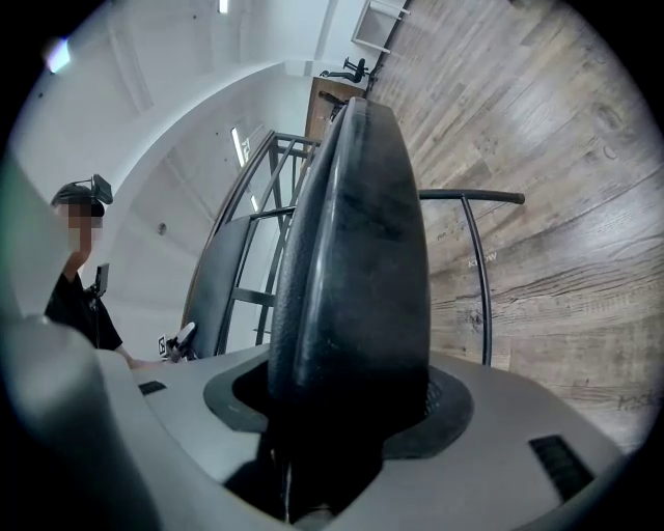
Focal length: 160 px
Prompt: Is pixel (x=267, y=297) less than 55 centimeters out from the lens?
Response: no

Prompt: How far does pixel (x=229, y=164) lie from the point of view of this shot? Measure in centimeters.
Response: 366.7 centimeters

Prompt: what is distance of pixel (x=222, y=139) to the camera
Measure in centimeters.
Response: 289.0 centimeters

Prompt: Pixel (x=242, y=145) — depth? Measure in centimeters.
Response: 327.4 centimeters

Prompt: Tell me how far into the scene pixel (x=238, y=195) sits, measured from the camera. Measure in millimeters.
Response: 859 millimeters

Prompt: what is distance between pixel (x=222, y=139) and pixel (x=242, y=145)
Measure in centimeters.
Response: 56.4 centimeters

